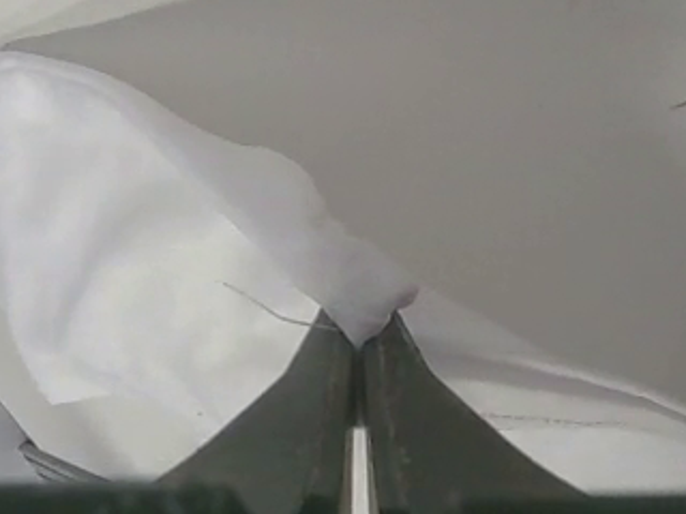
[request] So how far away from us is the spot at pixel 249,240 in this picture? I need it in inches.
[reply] 14.2
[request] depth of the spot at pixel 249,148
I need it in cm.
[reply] 31.8
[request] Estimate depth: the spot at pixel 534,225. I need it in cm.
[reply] 25.1
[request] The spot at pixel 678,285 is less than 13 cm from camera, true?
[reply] No
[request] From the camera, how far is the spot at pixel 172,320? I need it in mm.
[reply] 442
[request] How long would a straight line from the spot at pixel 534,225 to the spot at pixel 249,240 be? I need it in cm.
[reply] 14.7
